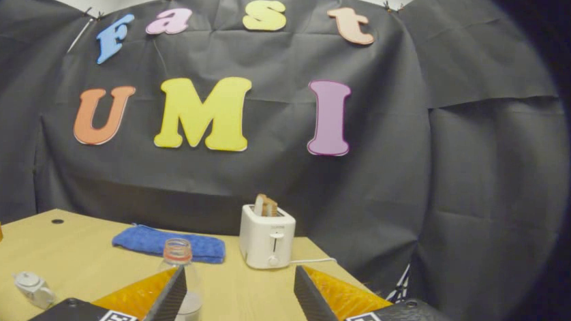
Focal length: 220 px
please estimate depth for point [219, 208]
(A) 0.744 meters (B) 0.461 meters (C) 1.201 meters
(A) 0.744 meters
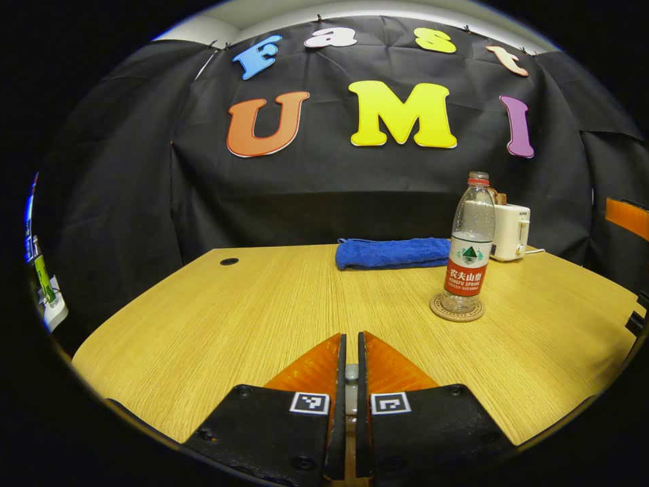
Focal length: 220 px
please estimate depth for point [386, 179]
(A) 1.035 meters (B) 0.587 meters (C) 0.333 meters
(B) 0.587 meters
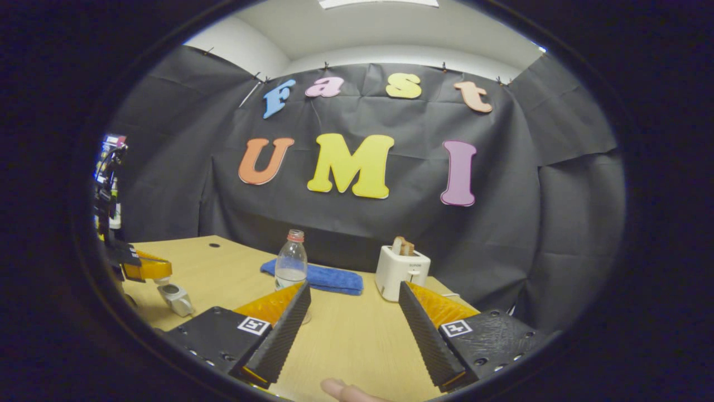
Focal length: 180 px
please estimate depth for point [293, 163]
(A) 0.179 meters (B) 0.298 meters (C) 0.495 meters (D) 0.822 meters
(D) 0.822 meters
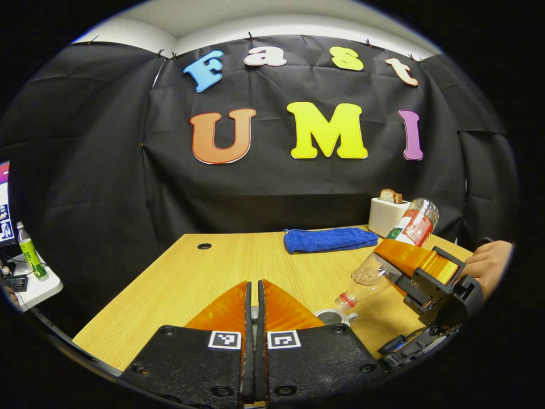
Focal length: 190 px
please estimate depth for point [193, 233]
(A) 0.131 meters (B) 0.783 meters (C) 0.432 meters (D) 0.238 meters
(B) 0.783 meters
